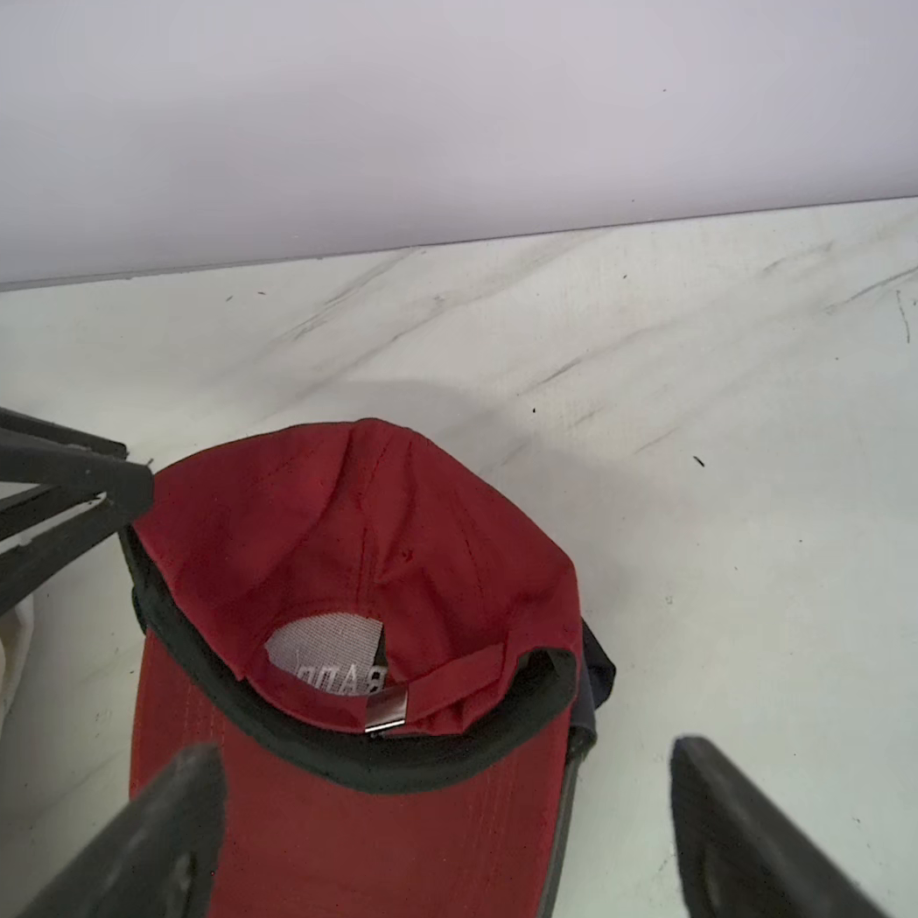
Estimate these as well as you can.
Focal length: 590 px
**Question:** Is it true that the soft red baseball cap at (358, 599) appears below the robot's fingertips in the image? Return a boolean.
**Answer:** false

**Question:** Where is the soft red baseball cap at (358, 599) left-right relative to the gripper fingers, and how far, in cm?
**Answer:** 4.5 centimeters to the left

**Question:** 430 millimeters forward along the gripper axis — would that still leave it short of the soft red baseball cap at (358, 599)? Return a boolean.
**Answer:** false

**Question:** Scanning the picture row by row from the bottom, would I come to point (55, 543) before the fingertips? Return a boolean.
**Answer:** false

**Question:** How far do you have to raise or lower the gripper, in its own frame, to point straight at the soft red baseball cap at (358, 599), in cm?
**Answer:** 12.4 centimeters down

